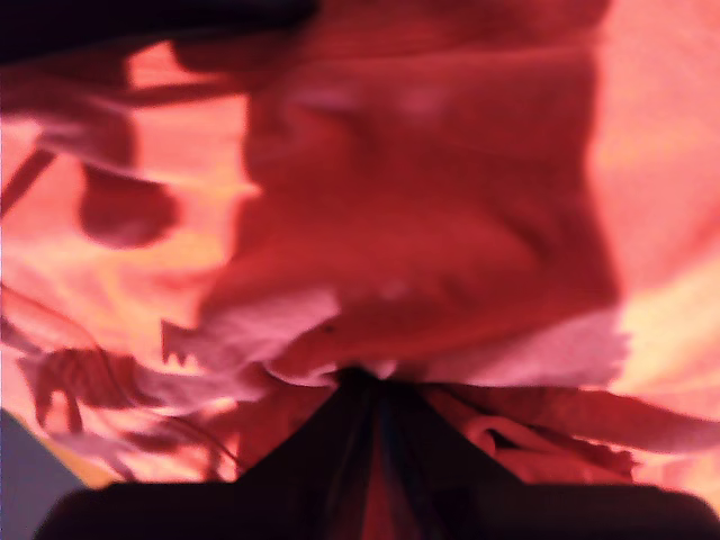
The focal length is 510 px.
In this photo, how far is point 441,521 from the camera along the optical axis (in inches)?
2.70

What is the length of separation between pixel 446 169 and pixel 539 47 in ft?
0.087

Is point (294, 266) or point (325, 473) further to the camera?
point (294, 266)

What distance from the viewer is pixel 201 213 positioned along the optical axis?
111 millimetres

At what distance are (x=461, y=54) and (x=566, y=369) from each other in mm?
66

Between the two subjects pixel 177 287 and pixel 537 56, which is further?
pixel 177 287

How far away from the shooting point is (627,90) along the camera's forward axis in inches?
3.54

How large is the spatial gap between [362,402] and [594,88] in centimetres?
7.5

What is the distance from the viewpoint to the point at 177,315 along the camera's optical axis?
118 millimetres

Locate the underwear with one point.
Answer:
(428, 203)

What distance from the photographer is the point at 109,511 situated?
5.4 cm

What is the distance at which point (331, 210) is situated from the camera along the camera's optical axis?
0.347 feet

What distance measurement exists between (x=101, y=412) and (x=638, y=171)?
0.138m

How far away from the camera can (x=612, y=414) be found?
0.114 metres

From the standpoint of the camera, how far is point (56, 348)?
0.132m

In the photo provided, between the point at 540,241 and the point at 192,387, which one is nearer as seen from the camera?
the point at 540,241

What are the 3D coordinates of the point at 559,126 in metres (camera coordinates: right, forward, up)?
(0.036, 0.095, 0.026)

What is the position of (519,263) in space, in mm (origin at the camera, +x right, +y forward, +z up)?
(31, 105, 1)
